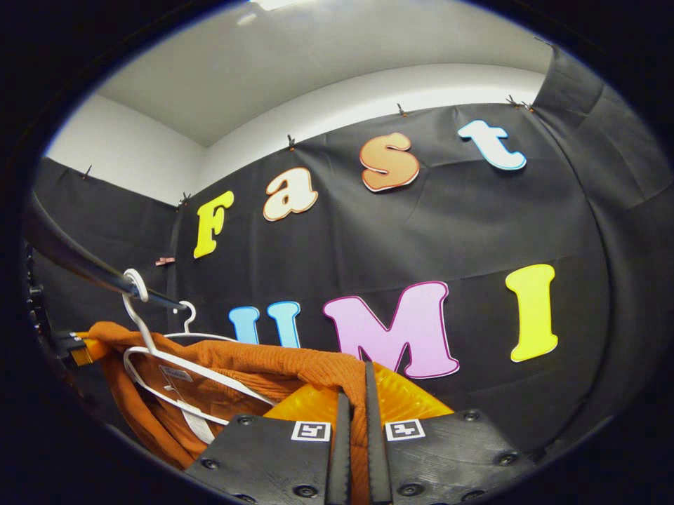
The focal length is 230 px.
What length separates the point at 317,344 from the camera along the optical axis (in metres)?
0.61

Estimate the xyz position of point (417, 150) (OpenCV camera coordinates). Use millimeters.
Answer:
(265, -398, 655)

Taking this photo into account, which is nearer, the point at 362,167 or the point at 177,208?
the point at 362,167

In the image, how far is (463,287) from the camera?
0.49m

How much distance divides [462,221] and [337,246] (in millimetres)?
368

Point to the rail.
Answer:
(79, 263)

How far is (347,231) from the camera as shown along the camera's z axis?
2.163 feet

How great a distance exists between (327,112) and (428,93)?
778 mm

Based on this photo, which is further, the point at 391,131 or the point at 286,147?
the point at 286,147

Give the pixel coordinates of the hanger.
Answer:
[196,367]

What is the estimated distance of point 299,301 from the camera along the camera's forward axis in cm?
66.5

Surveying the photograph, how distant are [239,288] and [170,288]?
0.52m

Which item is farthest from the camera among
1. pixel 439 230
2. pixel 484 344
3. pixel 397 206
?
pixel 397 206

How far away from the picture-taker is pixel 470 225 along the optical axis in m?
0.53

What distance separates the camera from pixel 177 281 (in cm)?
92.3

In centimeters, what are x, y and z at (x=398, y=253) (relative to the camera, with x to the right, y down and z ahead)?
(16.4, 0.3, 58.2)

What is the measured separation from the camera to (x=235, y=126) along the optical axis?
1.86 m

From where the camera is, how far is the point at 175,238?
1027mm

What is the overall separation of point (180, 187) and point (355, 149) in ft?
5.72
